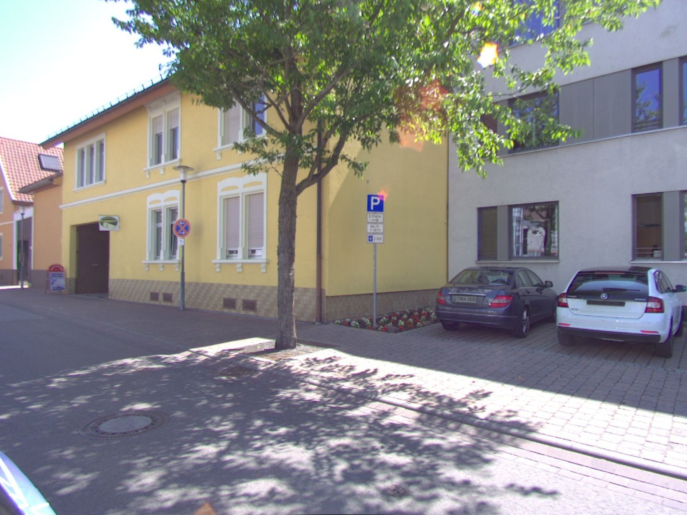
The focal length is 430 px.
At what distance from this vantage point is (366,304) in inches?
448

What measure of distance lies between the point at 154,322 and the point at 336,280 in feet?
15.4

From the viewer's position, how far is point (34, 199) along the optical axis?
2812 centimetres

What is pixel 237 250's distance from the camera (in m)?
12.8

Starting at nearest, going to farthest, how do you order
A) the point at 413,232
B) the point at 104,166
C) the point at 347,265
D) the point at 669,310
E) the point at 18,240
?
the point at 669,310 → the point at 347,265 → the point at 413,232 → the point at 104,166 → the point at 18,240

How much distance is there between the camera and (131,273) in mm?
16564

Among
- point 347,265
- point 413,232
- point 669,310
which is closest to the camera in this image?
point 669,310

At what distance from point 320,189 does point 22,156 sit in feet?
100

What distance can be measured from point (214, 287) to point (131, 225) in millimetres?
5971

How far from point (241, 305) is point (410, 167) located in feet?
20.9

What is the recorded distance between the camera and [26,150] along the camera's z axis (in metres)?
31.2

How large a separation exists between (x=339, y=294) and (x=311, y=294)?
2.24ft

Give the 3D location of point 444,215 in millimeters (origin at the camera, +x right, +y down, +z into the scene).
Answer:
(3434, -1380, 14486)

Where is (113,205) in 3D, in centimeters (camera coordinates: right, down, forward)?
(-942, -206, 1761)

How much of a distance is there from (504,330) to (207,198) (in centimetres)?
943

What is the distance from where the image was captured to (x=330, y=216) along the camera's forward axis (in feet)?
33.7

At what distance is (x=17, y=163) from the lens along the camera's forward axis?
29792 mm

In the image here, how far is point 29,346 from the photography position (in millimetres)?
7592

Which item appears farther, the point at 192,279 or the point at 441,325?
the point at 192,279

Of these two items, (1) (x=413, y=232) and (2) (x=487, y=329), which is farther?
(1) (x=413, y=232)

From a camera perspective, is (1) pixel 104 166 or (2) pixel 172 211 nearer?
(2) pixel 172 211

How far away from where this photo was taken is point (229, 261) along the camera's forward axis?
41.2 ft

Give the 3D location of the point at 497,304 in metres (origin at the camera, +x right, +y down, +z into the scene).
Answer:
(2.95, 0.88, 8.23)
